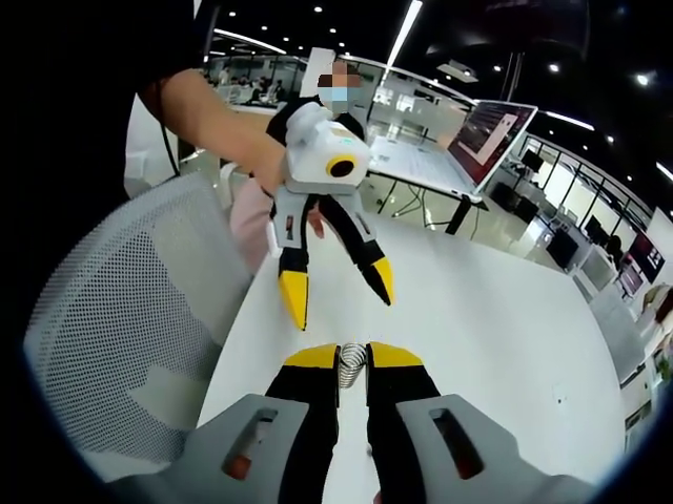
camera-to-spring at (352, 354) distance = 11.5 centimeters
direct distance the spot at (189, 187)–the spring at (352, 354) = 23.0 centimeters
farther one between the spot at (406, 271) and the spot at (339, 138) = the spot at (406, 271)
nearest pick (the spot at (241, 76), the spot at (315, 301)) = the spot at (315, 301)
the spot at (371, 95) vs the spot at (189, 187) depth delta = 381.6 centimeters
the spot at (351, 184) depth from viewpoint = 21.8 centimeters
true distance the spot at (339, 138) to the spot at (315, 301) = 22.0 centimeters
